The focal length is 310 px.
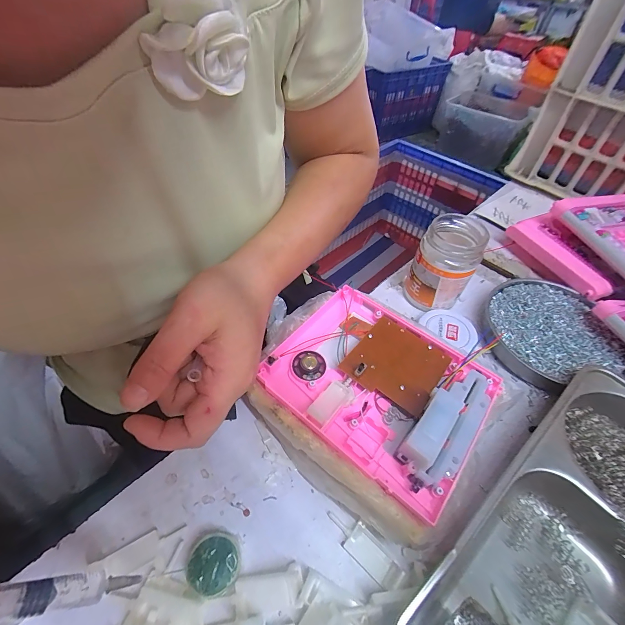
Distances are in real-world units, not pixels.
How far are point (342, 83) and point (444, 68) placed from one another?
2495 millimetres

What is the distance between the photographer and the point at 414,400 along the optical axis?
0.819 ft

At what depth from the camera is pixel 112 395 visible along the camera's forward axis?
0.331 metres

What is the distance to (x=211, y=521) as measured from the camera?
0.225 m

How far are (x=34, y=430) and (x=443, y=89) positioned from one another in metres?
2.812

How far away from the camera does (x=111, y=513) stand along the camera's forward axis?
0.225m

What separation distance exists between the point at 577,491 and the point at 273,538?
22.0 centimetres

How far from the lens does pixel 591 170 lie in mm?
460

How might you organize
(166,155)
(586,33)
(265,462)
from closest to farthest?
(166,155), (265,462), (586,33)

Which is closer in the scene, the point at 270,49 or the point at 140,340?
the point at 270,49

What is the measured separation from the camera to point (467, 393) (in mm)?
240

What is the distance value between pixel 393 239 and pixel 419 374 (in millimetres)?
1311

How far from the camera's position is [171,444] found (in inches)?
7.08

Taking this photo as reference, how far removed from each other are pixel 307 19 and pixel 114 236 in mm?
182

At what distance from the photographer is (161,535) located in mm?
217

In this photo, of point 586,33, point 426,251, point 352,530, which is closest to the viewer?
point 352,530

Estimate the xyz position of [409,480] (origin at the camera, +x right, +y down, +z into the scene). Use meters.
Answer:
(0.068, 0.117, 0.217)

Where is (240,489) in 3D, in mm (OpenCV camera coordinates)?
(-55, 136, 239)

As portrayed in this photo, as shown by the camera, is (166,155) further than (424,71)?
No

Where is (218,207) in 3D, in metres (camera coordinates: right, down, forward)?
(-0.067, -0.074, 0.220)

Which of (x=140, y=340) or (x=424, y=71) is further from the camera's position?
(x=424, y=71)

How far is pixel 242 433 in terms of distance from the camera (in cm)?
26.5

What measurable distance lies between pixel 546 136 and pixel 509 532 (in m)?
0.549
